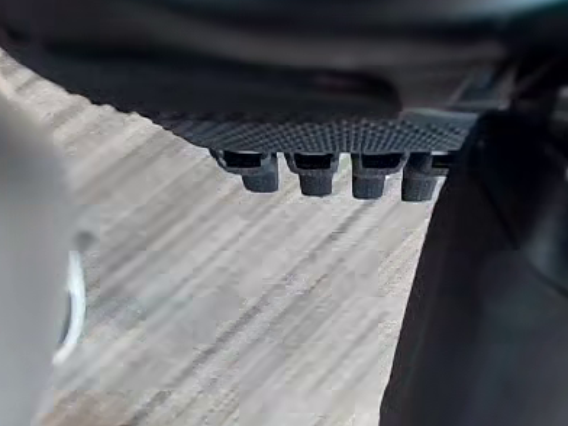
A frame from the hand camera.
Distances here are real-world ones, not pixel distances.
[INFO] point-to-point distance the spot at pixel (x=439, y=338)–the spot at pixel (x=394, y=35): 3.5 cm.
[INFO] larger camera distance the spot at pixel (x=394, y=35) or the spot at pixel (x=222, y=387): The spot at pixel (x=222, y=387).
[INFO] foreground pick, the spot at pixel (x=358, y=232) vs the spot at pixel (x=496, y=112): The spot at pixel (x=496, y=112).
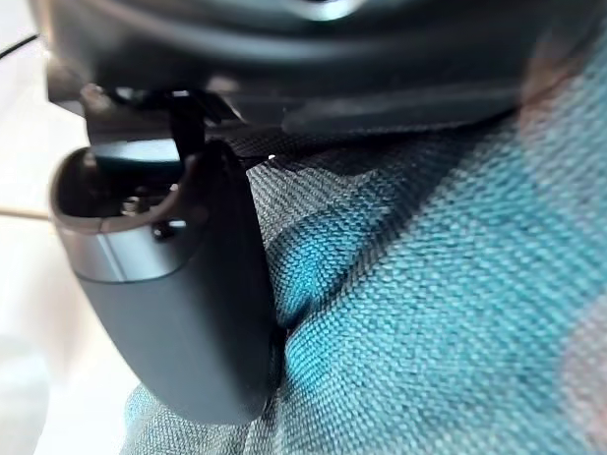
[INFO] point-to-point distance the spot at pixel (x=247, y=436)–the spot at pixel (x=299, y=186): 7.2 cm.
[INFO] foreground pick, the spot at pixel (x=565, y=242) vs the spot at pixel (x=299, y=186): The spot at pixel (x=565, y=242).
